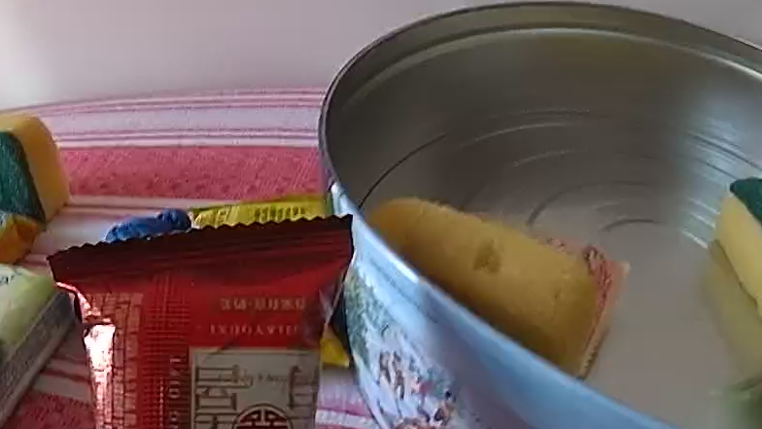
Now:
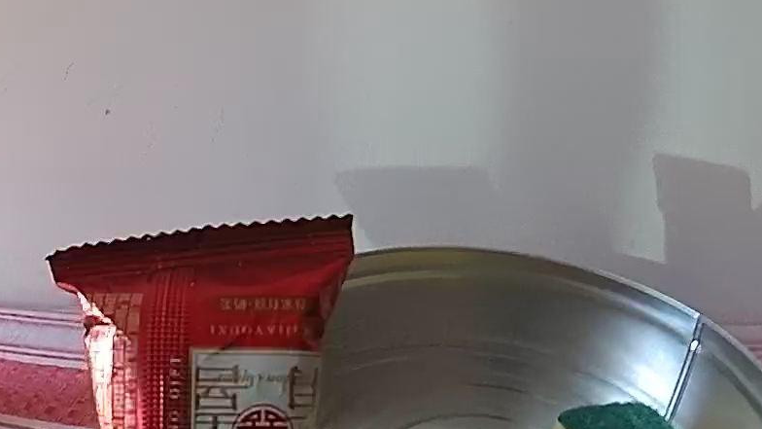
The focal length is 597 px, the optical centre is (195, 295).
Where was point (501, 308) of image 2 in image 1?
[654, 71]
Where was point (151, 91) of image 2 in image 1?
out of view
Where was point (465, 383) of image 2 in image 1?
[623, 149]
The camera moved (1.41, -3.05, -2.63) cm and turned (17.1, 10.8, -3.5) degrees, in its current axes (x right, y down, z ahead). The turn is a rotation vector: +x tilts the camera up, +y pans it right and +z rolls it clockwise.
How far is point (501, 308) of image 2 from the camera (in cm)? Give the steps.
In image 1: (654, 71)
Lens distortion: too large to triangulate
Depth by eye ≈ 28.9 cm
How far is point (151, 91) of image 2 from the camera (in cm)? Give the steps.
In image 1: out of view, so can't triangulate
Depth by eye ≈ 35.2 cm
